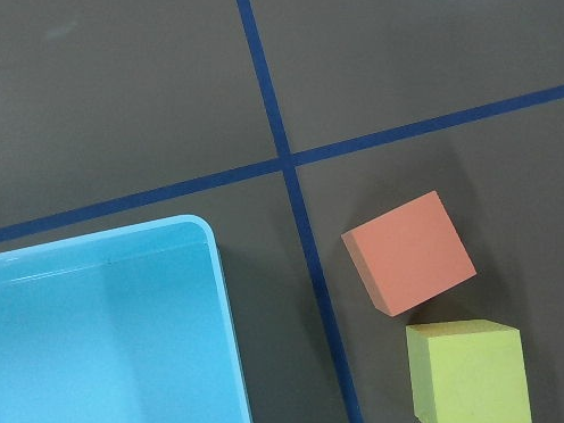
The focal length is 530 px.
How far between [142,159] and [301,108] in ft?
0.416

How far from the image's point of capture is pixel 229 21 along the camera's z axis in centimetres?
40.9

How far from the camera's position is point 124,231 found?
0.950 feet

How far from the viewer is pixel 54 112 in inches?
15.83

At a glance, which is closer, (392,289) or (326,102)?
(392,289)

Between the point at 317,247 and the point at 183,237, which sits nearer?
the point at 183,237

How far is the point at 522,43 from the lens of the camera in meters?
0.411

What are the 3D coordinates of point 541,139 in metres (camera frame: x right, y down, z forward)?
(0.204, -0.057, 0.405)

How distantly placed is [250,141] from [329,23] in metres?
0.113

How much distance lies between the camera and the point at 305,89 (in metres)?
0.406

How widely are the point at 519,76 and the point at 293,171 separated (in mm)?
195

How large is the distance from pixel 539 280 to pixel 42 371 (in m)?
0.370

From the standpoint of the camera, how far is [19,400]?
0.383 m

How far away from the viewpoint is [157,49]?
407 millimetres

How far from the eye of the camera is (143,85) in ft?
1.326

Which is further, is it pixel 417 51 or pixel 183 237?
pixel 417 51

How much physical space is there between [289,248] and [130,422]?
0.166 m

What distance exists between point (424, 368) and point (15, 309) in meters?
0.289

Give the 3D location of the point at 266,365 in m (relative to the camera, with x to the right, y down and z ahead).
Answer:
(-0.011, 0.112, 0.390)

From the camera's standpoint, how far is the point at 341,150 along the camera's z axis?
1.321 ft

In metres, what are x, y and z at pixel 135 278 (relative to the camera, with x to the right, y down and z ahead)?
(-0.106, 0.048, 0.391)
